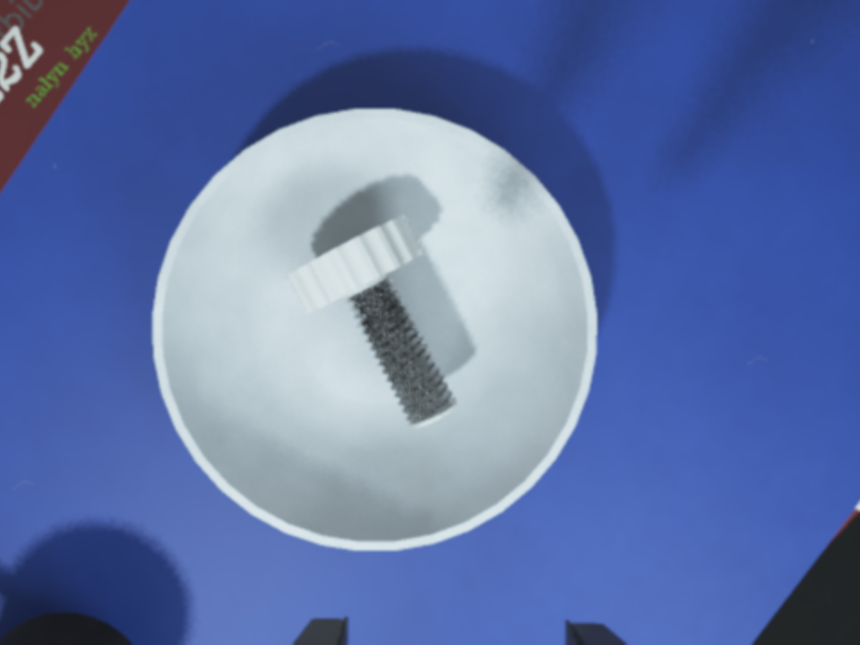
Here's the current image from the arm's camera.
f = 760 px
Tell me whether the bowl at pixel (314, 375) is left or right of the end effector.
Pretty sure it's left.
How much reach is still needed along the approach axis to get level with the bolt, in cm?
Something like 11.9 cm.
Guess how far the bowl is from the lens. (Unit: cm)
It's about 30.1 cm away.
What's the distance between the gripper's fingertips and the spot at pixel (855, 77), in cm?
That's about 27.6 cm.
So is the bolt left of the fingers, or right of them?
Going by the photo, left.
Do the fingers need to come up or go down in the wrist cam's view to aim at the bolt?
Should be up.
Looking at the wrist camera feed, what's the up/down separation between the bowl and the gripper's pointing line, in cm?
Offset is 3.3 cm up.
